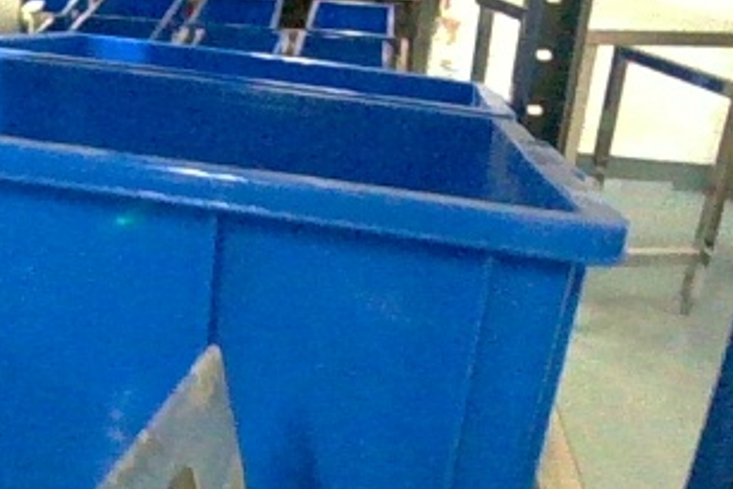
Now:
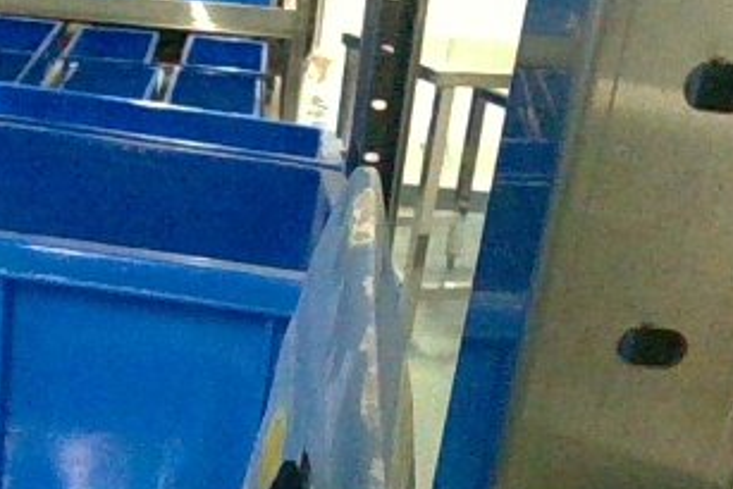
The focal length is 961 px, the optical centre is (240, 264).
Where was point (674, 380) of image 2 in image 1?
out of view
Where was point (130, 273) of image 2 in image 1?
[345, 204]
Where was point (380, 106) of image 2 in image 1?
[546, 56]
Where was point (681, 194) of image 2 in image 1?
out of view
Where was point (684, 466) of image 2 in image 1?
out of view
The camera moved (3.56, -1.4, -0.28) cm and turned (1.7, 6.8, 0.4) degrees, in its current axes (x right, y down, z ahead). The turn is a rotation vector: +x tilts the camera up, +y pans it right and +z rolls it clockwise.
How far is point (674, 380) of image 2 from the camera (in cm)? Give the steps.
Match in image 1: out of view, so can't triangulate
Depth ≈ 18.2 cm
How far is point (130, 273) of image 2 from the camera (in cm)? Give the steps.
Match in image 1: (345, 204)
Lens distortion: small
With the camera's turn undone = (345, 204) rotated by (-1.7, -6.8, -0.4) degrees = (230, 233)
Parallax in x = 230 - 130 = 100 px
Pixels from centre = 230 - 240 = -10 px
Depth = (focal length · move right - pixels from centre · move ahead) / parallax = (961 · 3.56 - (-10) · (-0.28)) / 100 = (3421.16 - 2.8) / 100 = 3418.36 / 100 = 34.2 cm
